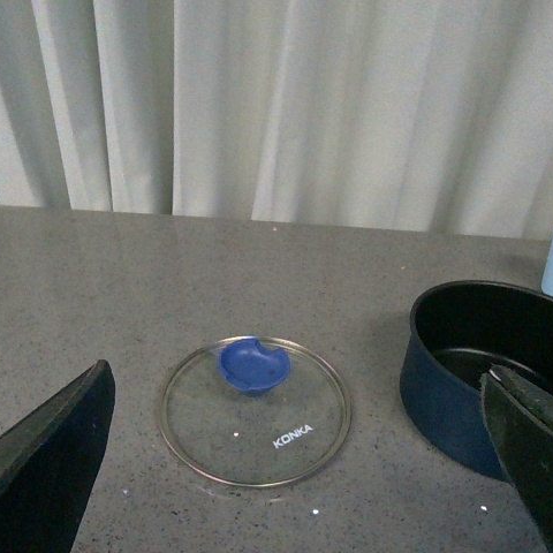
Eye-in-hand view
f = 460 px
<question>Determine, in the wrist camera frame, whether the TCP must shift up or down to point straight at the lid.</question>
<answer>down</answer>
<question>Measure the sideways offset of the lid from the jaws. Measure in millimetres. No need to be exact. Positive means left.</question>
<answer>+4</answer>
